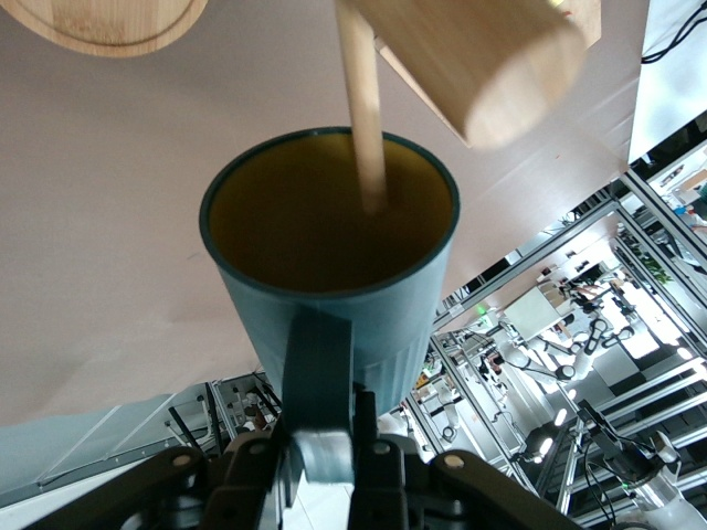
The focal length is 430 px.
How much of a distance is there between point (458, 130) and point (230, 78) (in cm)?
36.7

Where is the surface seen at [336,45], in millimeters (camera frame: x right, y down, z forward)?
(-20, -218, 414)

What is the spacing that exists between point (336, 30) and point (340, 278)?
30.3 cm

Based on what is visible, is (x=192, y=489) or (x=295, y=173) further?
(x=295, y=173)

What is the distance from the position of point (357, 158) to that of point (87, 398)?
880mm

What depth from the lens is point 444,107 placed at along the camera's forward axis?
75mm

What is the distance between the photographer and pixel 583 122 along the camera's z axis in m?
0.907

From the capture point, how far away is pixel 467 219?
106.0 cm

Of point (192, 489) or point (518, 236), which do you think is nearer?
point (192, 489)

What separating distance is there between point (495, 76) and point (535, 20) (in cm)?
1.0

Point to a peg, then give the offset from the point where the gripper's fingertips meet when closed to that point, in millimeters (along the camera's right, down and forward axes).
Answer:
[362,106], offset (12, -109, -41)

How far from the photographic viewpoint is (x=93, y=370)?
2.385 feet

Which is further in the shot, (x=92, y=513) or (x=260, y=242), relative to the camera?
(x=260, y=242)

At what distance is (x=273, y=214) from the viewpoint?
0.172 m

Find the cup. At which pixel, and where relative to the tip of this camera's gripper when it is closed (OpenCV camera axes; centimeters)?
[333, 298], offset (0.4, -5.5, -5.1)

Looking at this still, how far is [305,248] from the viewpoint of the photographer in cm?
18.9

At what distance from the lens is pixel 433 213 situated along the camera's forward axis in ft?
0.496

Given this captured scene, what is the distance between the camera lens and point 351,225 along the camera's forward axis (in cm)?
18.3

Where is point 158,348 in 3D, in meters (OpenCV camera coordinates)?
(-0.364, 0.144, 0.781)
